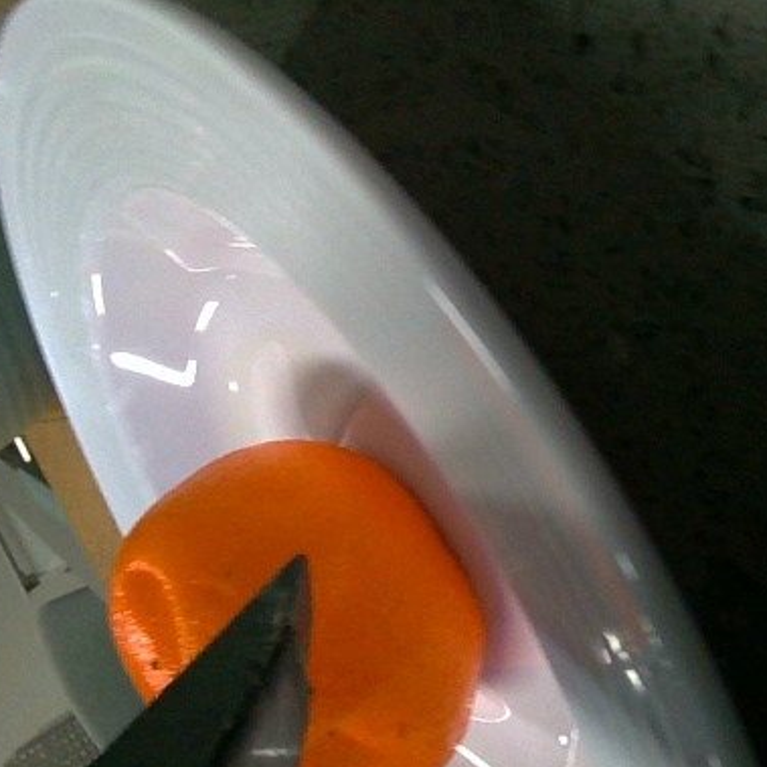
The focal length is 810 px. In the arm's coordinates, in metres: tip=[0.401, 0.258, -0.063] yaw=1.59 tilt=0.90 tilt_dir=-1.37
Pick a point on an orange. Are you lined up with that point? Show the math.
Orange: pixel (397, 628)
Going straight down, the gripper lands at: (616, 491)
Offset right in the picture ≈ -0.017 m
Offset up in the picture ≈ -0.028 m
Picture right, in the arm's axes = (cos(yaw), sin(yaw)) = (cos(1.59), sin(1.59)) = (-0.019, 1.000)
Picture up, in the arm's axes = (-sin(yaw), cos(yaw)) = (-1.000, -0.019)
Move = offset right * picture right + offset up * picture up = -0.017 * (-0.019, 1.000) + (-0.028) * (-1.000, -0.019) = (0.028, -0.016) m
Target = tip + move = (0.401, 0.258) + (0.028, -0.016) = (0.429, 0.242) m
Length of the move = sqrt(0.028^2 + (-0.016)^2) = 0.032 m
Lined up (within 0.02 m)? 0.032 >= 0.02, so no
